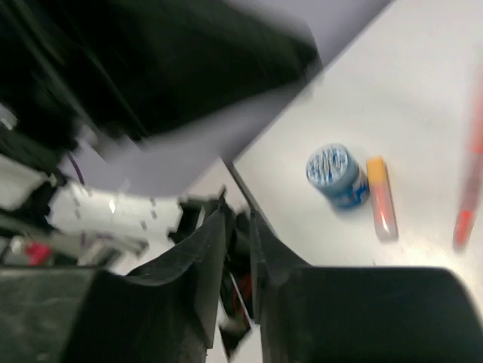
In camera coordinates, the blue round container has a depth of 38.5 cm.
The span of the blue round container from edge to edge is 5.9 cm.
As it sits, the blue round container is 6.9 cm tall.
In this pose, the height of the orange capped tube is 1.7 cm.
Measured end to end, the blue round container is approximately 9.3 cm.
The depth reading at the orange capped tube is 36.5 cm.
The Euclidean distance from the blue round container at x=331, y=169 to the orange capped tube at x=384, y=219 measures 8.9 cm.
